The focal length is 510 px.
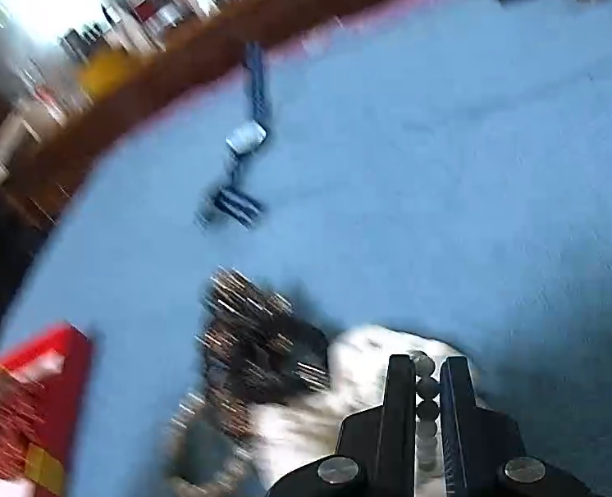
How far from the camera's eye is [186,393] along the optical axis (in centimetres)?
29.5

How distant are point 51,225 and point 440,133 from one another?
130.0cm

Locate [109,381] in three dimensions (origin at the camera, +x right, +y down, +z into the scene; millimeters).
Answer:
(-153, 99, 354)

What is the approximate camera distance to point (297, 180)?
39.2cm

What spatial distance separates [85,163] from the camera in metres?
1.051

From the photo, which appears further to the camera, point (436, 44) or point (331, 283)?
point (436, 44)

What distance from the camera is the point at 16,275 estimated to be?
1.225 meters

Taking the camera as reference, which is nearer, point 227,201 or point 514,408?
point 514,408

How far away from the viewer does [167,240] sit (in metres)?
0.449

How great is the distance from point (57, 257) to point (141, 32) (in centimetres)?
45.0

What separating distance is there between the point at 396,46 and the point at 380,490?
481 mm

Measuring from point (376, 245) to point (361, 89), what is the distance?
0.216m

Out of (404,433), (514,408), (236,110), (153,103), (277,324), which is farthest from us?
(153,103)

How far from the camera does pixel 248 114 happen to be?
55.9 centimetres

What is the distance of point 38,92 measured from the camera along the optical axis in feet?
3.089

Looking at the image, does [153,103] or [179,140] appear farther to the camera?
[153,103]

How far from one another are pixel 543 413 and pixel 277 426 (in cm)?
10.4

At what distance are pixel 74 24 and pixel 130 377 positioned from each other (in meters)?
0.904

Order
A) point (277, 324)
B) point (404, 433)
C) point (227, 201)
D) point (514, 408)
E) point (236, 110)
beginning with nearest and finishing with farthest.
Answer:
1. point (404, 433)
2. point (514, 408)
3. point (277, 324)
4. point (227, 201)
5. point (236, 110)

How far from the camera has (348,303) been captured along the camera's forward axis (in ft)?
0.887

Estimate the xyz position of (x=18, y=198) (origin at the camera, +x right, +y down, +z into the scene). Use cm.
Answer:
(-84.0, -13.3, 127.8)

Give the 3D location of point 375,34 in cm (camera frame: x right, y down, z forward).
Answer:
(7.1, -24.4, 53.6)

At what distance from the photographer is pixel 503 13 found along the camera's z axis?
1.370 feet
